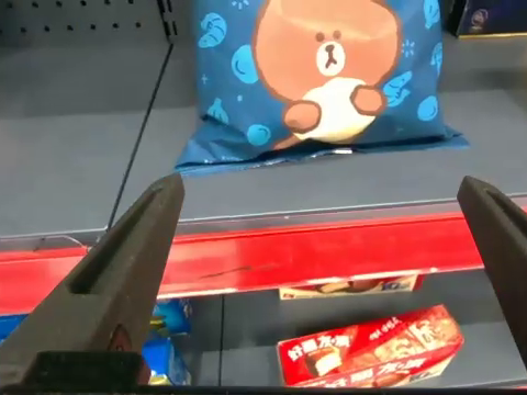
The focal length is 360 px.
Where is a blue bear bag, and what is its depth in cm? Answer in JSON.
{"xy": [320, 67], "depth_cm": 21.0}
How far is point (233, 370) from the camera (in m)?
0.546
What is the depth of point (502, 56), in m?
0.377
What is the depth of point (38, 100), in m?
0.313
